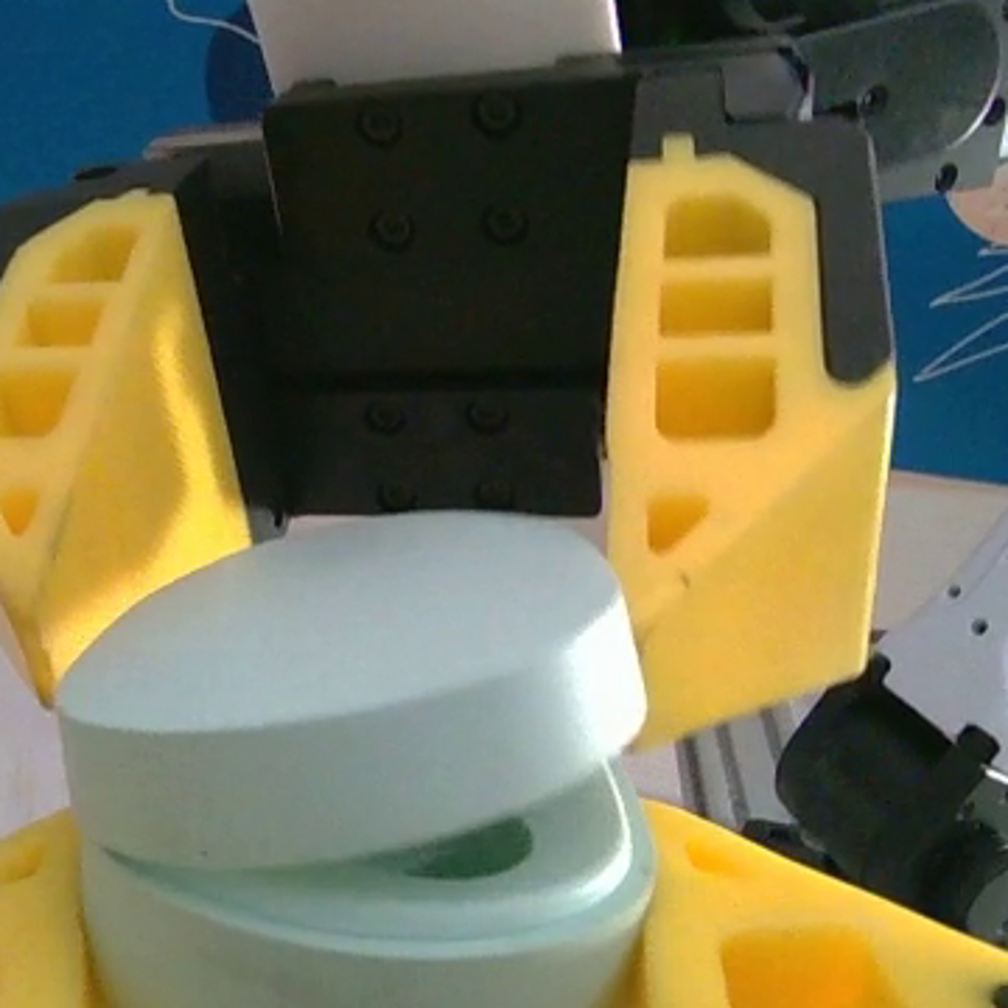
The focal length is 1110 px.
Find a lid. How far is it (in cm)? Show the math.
Location: (382, 681)
Edge pixels: (64, 747), (632, 633)
Size in the image = √((632 − 64)² + (747 − 633)²) = 579 px
Actual size ≈ 4.0 cm
Distance = focal length × actual size / size in the image = 1110 × 4.0 / 579 = 7.7 cm
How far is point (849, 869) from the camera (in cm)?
39.8
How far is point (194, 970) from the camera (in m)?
0.07
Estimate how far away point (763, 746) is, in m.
0.62
